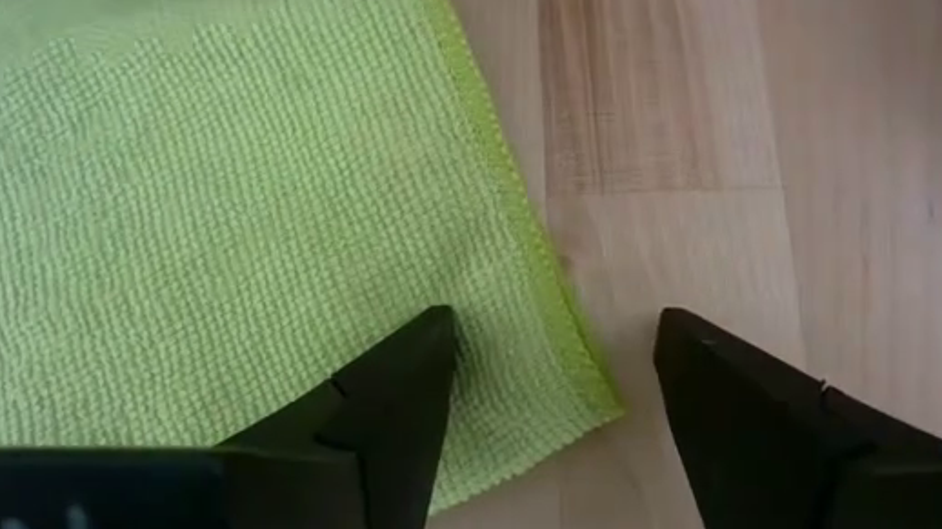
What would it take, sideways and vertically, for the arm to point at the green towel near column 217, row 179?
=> Move the gripper 6.6cm to the left and 2.7cm up.
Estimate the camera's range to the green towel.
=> It's about 11.5cm away.
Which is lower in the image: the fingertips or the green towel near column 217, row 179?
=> In the image, the fingertips appear lower than the green towel near column 217, row 179.
